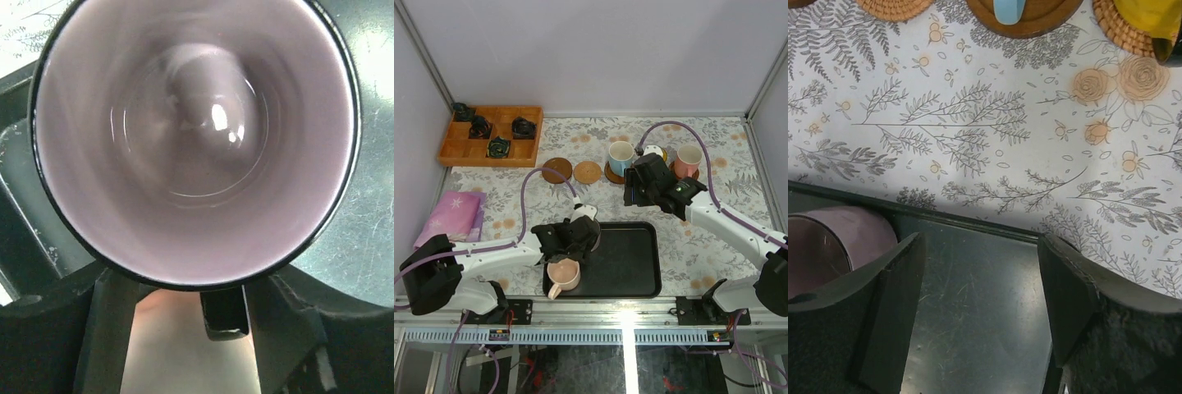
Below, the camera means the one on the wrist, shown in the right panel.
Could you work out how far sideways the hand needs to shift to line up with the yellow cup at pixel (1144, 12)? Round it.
Right by 11 cm

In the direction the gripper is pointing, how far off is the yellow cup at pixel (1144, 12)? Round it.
15 cm

